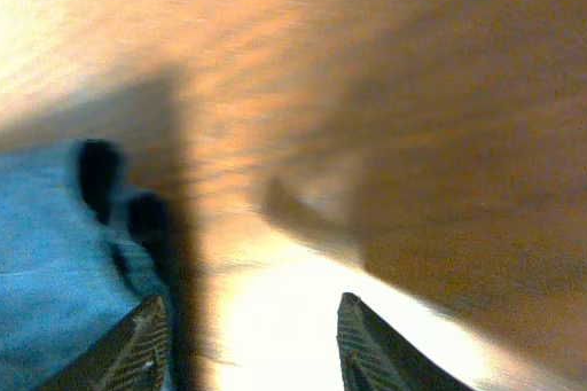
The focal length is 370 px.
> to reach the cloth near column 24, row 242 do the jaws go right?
no
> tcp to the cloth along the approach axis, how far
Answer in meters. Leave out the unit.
0.078
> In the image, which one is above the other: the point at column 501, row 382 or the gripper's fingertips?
the gripper's fingertips
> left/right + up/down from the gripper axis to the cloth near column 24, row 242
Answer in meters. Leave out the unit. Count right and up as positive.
-0.108, -0.027
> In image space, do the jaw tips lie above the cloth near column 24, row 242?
no
